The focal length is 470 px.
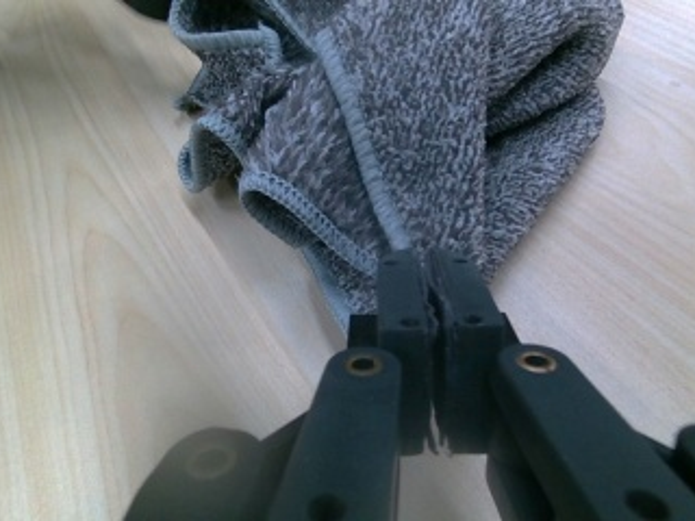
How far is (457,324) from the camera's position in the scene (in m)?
0.075

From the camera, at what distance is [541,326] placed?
0.126m

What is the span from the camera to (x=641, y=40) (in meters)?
0.187

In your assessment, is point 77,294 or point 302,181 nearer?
point 302,181

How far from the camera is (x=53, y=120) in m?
0.225

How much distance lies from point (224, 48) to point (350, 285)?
4.58 inches

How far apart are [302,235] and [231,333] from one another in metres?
0.040

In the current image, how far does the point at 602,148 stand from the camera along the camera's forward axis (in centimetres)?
15.8

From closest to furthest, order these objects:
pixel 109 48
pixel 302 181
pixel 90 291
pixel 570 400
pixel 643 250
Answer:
1. pixel 570 400
2. pixel 302 181
3. pixel 643 250
4. pixel 90 291
5. pixel 109 48

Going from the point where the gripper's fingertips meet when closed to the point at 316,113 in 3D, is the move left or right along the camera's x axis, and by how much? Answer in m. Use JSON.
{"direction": "left", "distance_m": 0.024}

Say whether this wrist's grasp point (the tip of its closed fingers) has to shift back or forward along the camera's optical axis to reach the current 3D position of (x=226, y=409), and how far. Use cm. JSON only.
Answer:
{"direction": "forward", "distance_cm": 1.8}

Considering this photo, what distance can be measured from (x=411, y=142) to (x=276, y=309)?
0.213 feet

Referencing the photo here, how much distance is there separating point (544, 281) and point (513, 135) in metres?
0.055

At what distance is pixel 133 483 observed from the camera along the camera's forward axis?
123 mm

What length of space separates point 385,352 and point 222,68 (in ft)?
0.509

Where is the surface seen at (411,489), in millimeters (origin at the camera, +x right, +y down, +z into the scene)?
(15, 54, 110)

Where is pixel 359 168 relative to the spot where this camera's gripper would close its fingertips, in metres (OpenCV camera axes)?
(-0.014, -0.031, 0.003)

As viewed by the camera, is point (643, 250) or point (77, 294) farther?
point (77, 294)

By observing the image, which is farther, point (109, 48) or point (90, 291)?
point (109, 48)

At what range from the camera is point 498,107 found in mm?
152

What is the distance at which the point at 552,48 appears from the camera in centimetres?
14.2

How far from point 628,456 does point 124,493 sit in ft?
0.390

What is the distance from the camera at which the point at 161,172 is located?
0.191m

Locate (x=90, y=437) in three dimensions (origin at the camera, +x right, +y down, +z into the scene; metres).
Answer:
(-0.069, 0.048, 0.132)

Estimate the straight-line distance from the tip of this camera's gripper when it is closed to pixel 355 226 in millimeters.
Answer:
23

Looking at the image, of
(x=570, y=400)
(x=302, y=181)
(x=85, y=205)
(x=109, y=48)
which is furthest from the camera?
(x=109, y=48)

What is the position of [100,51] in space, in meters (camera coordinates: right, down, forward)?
(-0.128, -0.110, 0.255)
